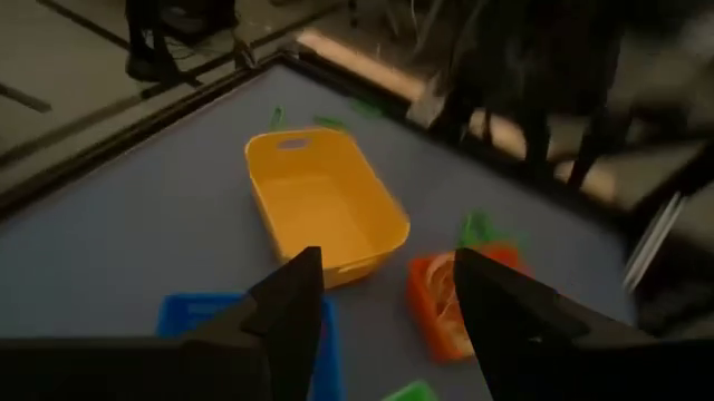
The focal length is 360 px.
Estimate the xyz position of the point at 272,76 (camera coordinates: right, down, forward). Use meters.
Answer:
(-0.166, -0.245, 0.691)

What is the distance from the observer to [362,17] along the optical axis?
312.4 centimetres

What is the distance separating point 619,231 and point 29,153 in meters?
1.981

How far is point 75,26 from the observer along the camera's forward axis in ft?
6.723

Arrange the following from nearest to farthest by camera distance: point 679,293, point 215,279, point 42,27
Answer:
1. point 215,279
2. point 679,293
3. point 42,27

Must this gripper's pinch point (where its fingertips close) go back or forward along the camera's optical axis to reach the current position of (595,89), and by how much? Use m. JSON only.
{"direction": "forward", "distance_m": 0.183}

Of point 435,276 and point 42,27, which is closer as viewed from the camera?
point 435,276

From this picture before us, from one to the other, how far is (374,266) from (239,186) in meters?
0.222

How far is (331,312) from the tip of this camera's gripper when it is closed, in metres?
0.257

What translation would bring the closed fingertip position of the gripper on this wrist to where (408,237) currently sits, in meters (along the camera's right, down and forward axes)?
(0.060, 0.029, 0.399)

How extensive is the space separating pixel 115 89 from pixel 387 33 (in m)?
2.105

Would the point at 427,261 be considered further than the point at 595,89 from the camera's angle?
Yes

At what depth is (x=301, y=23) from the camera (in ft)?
9.068

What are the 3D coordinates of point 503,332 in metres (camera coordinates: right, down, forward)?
(0.031, 0.028, 0.077)

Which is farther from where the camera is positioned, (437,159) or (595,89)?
(437,159)

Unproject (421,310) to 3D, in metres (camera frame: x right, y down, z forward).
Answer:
(0.069, 0.120, 0.404)

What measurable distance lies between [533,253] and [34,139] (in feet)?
6.234

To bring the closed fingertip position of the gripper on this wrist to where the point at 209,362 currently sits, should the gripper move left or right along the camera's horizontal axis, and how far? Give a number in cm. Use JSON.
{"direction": "left", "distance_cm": 2.8}

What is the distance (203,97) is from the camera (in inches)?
23.06

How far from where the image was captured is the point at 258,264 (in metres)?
0.422

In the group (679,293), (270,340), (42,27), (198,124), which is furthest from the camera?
(42,27)

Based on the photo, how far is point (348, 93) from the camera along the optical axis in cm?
70.9

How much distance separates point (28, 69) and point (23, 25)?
42.9 cm

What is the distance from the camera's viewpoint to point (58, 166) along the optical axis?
42.8 cm

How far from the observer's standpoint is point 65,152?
4.868ft

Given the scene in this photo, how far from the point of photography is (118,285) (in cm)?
36.6
